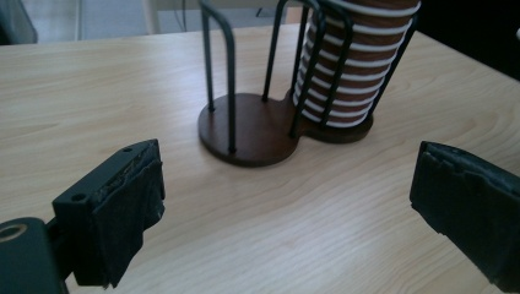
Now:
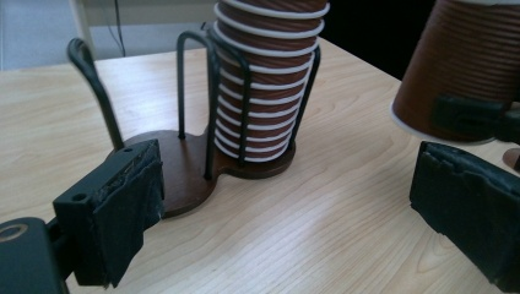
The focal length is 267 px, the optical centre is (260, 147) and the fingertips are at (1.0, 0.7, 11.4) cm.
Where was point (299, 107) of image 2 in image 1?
[386, 75]
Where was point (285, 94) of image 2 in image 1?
[379, 57]
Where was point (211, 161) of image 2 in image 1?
[296, 121]
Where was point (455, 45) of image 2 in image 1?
out of view
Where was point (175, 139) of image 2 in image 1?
[258, 102]
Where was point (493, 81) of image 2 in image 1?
out of view
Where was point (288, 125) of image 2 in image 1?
[374, 92]
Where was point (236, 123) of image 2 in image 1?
[325, 85]
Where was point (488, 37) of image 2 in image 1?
out of view
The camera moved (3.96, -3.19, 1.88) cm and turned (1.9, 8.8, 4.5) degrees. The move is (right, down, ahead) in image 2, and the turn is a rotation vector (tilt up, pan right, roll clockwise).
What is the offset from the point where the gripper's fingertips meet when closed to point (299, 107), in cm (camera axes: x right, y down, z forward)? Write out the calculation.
Same point in image 1: (386, 75)
Lens distortion: small
Corrected for the turn = (386, 75) rotated by (-1.9, -8.8, -4.5) degrees = (333, 81)
Shift in x = 333 - 299 = 34 px
Pixels from centre = 333 - 260 = 73 px
Depth = (focal length * move right - pixels from centre * move ahead) / shift = (267 * 3.96 - 73 * 1.88) / 34 = (1057.32 - 137.24) / 34 = 920.08 / 34 = 27.1 cm
Right of the camera = (x - centre x) * depth / focal length = (299 - 260) * 27.1 / 267 = 4.0 cm
Down from the camera = (y - centre y) * depth / focal length = (107 - 147) * 27.1 / 267 = -4.1 cm
From the fingertips = (right, down, depth) - fingertips = (4.0, -4.1, 27.1) - (1.0, 0.7, 11.4) = (3.0, -4.8, 15.7) cm
Between the fingers? no
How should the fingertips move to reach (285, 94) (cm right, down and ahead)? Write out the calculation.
Same point in image 1: (379, 57)
Lens distortion: small
Corrected for the turn = (379, 57) rotated by (-1.9, -8.8, -4.5) degrees = (325, 64)
Shift in x = 325 - 285 = 40 px
Pixels from centre = 325 - 260 = 65 px
Depth = (focal length * move right - pixels from centre * move ahead) / shift = (267 * 3.96 - 65 * 1.88) / 40 = (1057.32 - 122.2) / 40 = 935.12 / 40 = 23.4 cm
Right of the camera = (x - centre x) * depth / focal length = (285 - 260) * 23.4 / 267 = 2.2 cm
Down from the camera = (y - centre y) * depth / focal length = (94 - 147) * 23.4 / 267 = -4.6 cm
From the fingertips = (right, down, depth) - fingertips = (2.2, -4.6, 23.4) - (1.0, 0.7, 11.4) = (1.2, -5.3, 12.0) cm
Between the fingers? no
